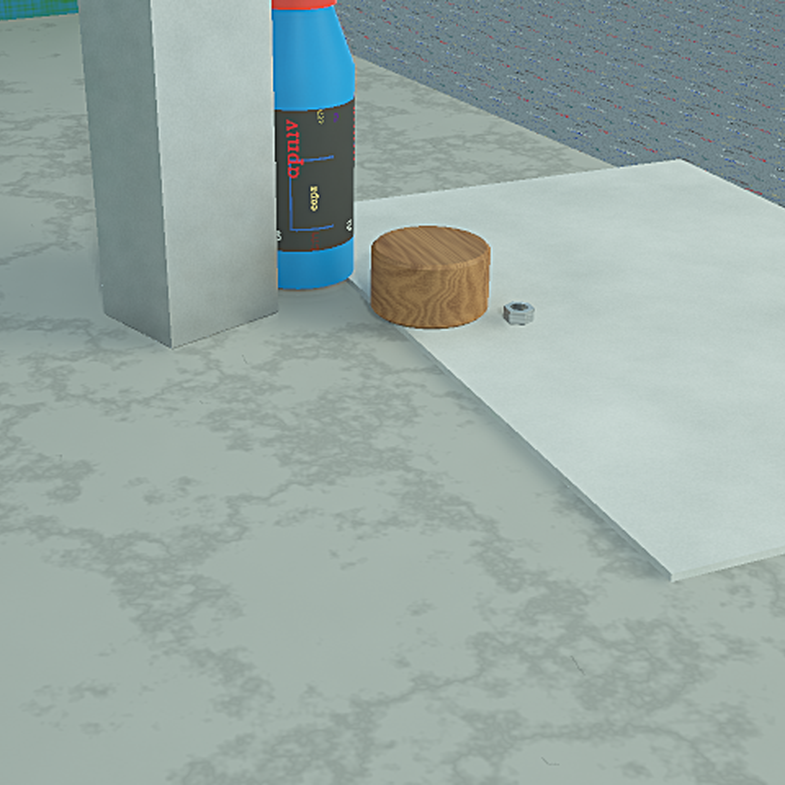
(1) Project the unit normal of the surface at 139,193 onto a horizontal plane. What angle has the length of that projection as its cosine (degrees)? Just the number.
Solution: 0
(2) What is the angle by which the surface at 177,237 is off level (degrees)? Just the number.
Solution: 90
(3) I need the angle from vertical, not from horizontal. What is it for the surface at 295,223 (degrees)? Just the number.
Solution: 0
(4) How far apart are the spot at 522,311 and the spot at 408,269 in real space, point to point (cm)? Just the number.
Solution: 4.5
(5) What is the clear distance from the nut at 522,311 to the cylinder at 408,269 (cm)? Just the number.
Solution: 0.7
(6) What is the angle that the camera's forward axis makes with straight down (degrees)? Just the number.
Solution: 63
